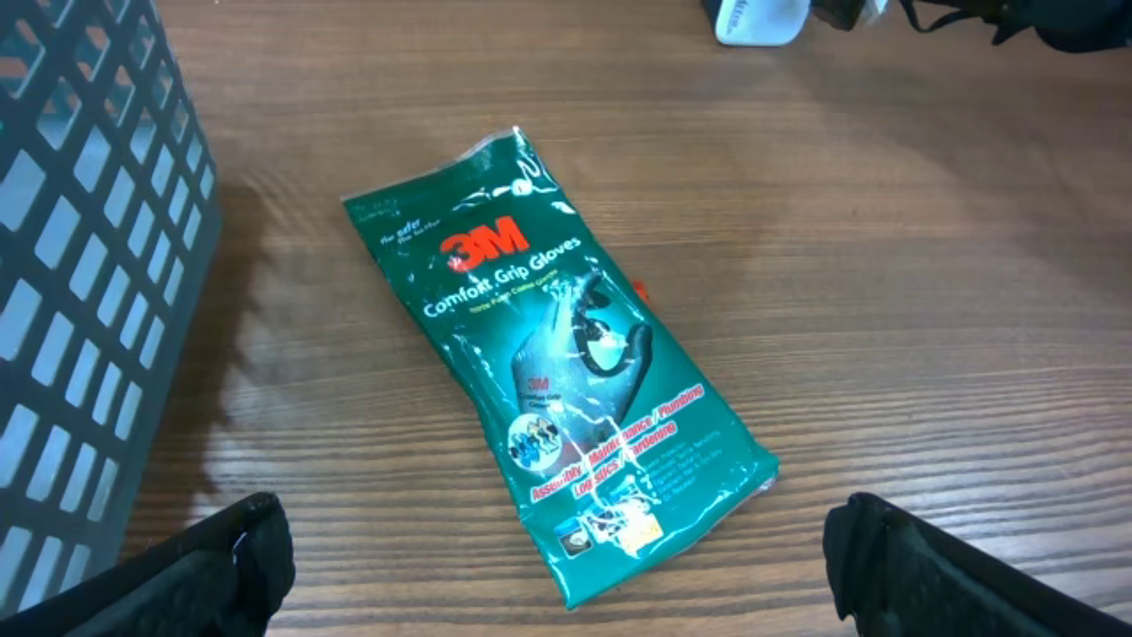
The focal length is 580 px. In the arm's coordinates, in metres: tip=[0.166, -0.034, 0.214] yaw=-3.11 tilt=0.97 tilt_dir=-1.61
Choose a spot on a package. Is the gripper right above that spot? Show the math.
Package: pixel (630, 459)
Spot straight below the gripper: (511, 603)
Error right in the image ≈ 0.060 m
Error up in the image ≈ 0.071 m
Image right, in the arm's axes = (cos(yaw), sin(yaw)) = (cos(-3.11), sin(-3.11)) = (-1.000, -0.032)
Image up, in the arm's axes = (-sin(yaw), cos(yaw)) = (0.032, -1.000)
Move = error right × image right + error up × image up = 0.060 × (-1.000, -0.032) + 0.071 × (0.032, -1.000) = (-0.058, -0.073) m
Target = tip + move = (0.166, -0.034) + (-0.058, -0.073) = (0.108, -0.107) m
Distance to move = √((-0.058)² + (-0.073)²) = 0.093 m
Lined up (within 0.02 m)? 0.093 ≥ 0.02, so no
